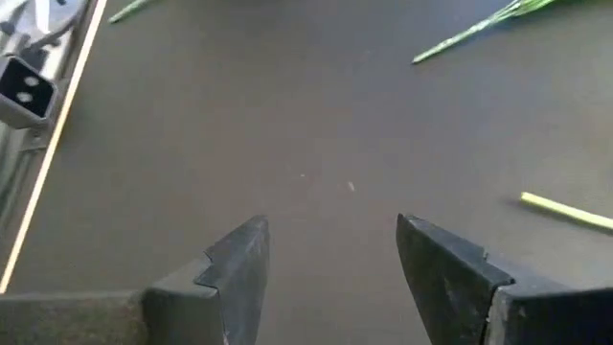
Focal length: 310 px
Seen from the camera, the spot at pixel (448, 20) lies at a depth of 281 mm.
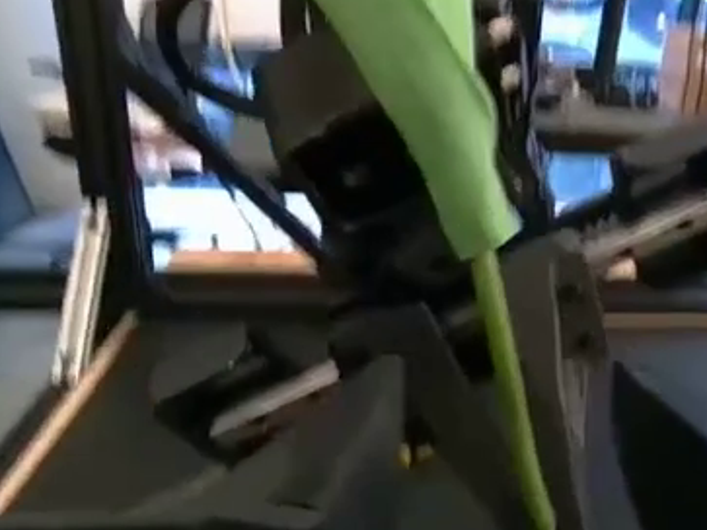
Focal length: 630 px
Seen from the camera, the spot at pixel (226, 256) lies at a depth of 739 mm.
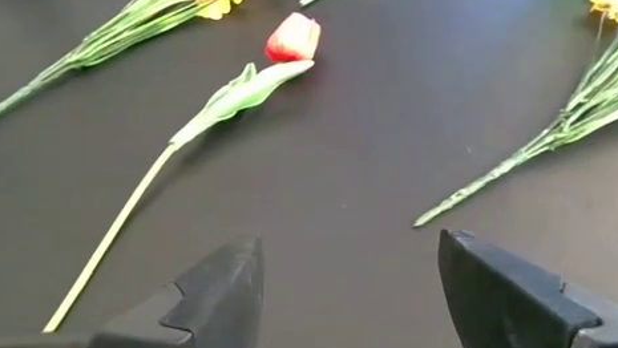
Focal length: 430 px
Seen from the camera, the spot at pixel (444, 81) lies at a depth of 307 mm.
